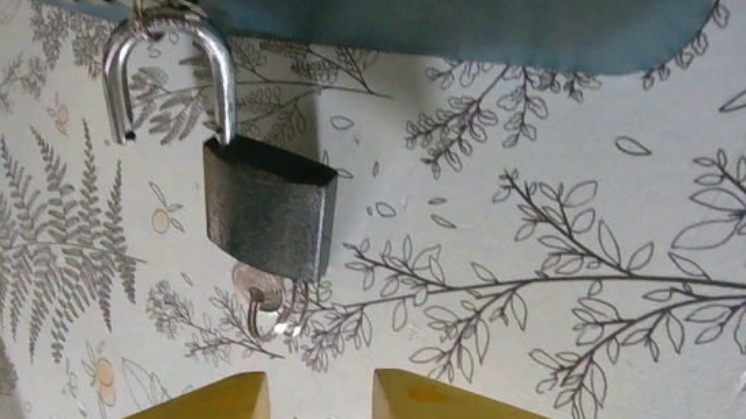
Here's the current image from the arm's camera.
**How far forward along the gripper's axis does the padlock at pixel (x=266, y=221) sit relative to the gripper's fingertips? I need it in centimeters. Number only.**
3.6

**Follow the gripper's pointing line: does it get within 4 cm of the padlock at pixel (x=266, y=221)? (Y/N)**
Y

